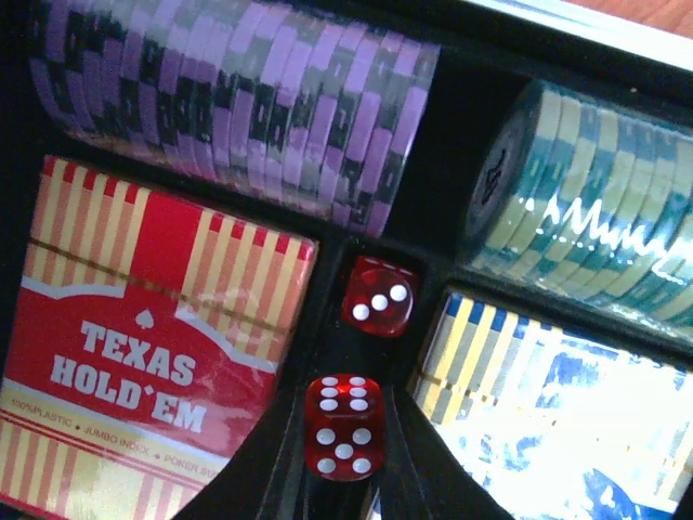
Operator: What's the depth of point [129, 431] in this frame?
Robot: approximately 10.2 centimetres
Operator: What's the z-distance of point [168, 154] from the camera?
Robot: approximately 8.2 centimetres
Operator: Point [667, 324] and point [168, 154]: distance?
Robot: approximately 10.1 centimetres
